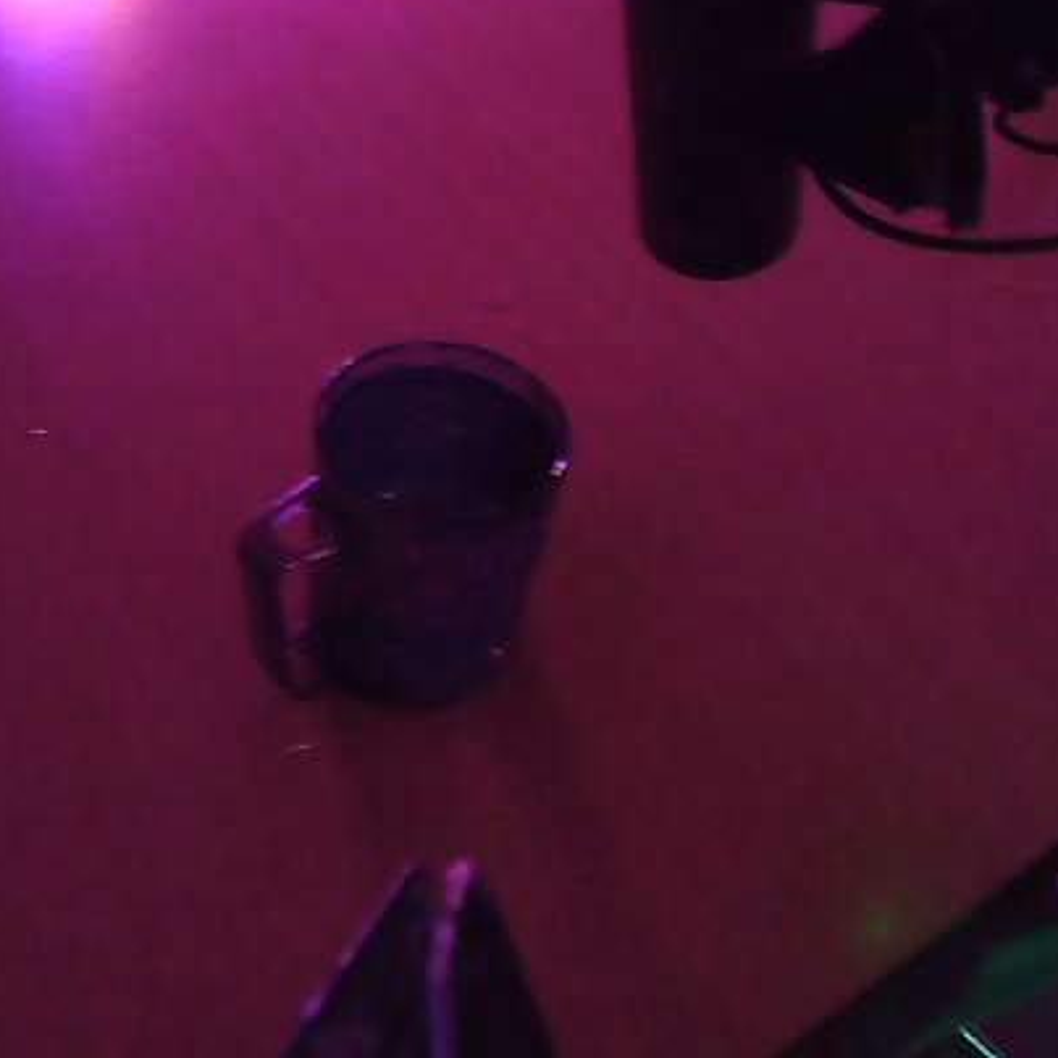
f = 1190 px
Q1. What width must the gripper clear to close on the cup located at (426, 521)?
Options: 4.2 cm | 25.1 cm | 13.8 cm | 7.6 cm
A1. 7.6 cm

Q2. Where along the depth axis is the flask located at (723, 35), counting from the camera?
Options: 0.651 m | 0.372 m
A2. 0.372 m

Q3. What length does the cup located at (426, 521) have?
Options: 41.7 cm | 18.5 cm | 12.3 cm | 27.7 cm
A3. 12.3 cm

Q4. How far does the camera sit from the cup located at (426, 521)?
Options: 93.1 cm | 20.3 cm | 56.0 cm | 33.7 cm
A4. 33.7 cm

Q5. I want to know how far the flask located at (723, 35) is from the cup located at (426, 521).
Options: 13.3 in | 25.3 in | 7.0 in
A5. 7.0 in

